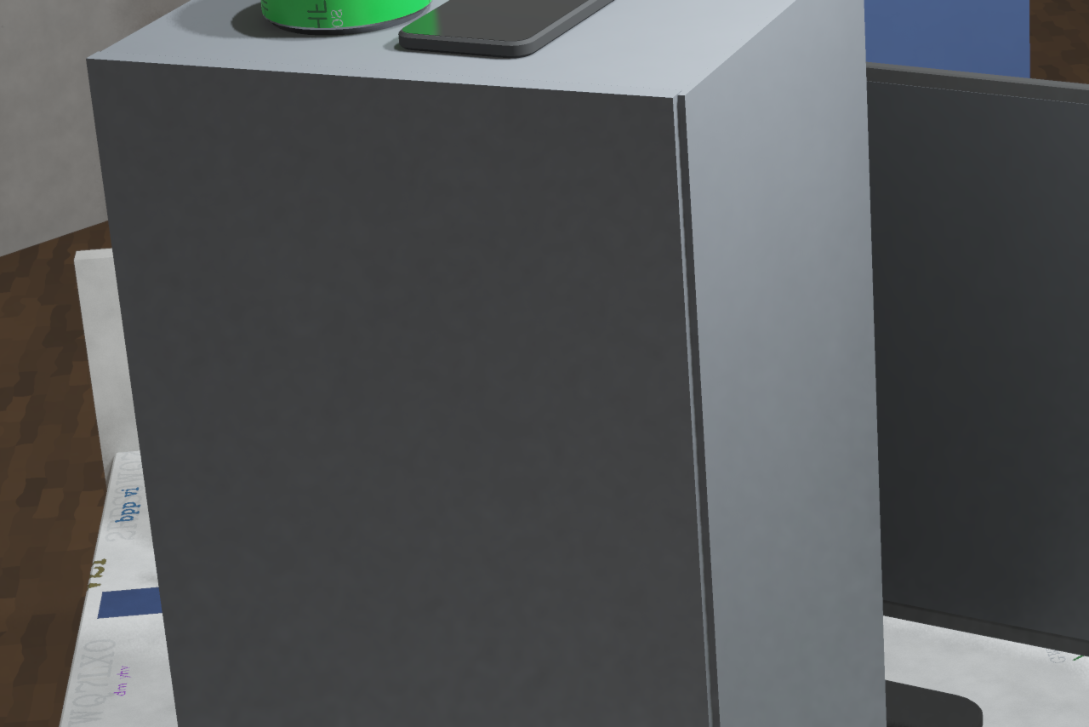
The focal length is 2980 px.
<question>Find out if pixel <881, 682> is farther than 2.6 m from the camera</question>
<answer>no</answer>
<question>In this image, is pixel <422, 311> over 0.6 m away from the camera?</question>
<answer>yes</answer>
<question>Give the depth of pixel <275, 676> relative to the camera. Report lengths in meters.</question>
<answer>1.54</answer>
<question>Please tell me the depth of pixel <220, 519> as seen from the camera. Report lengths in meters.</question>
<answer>1.51</answer>
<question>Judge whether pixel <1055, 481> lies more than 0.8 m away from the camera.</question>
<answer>yes</answer>
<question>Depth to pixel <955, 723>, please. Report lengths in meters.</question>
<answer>1.91</answer>
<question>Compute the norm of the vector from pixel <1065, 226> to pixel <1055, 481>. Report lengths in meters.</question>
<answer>0.16</answer>
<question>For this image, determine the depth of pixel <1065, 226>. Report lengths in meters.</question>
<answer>1.67</answer>
